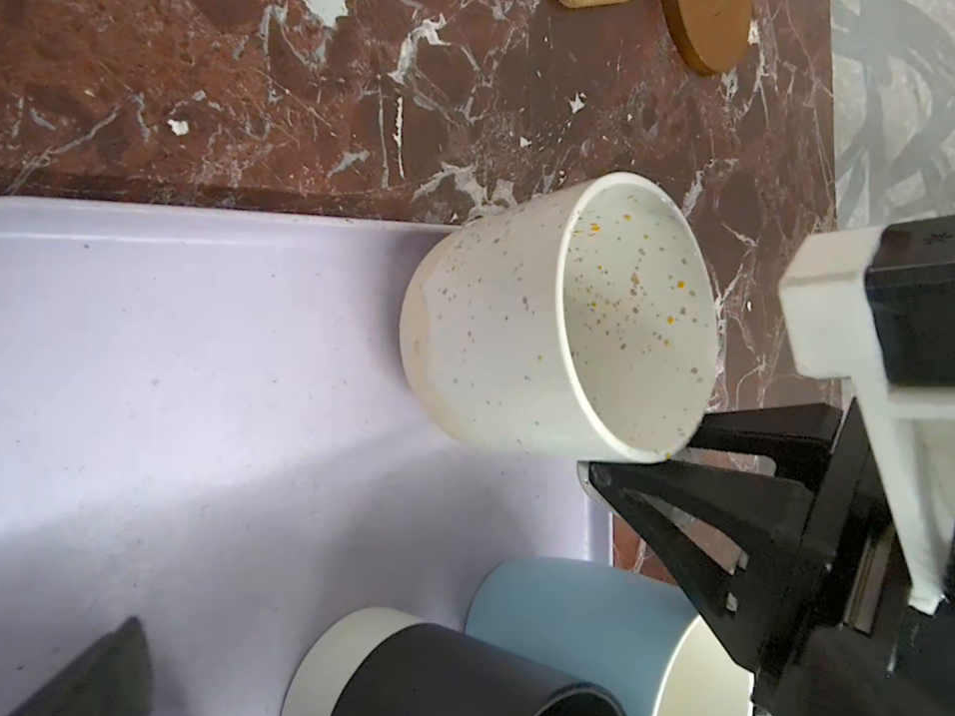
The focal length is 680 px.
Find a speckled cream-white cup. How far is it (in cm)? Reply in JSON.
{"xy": [558, 306], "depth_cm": 19.8}
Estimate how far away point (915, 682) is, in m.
0.186
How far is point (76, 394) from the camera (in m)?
0.201
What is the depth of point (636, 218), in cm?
25.2
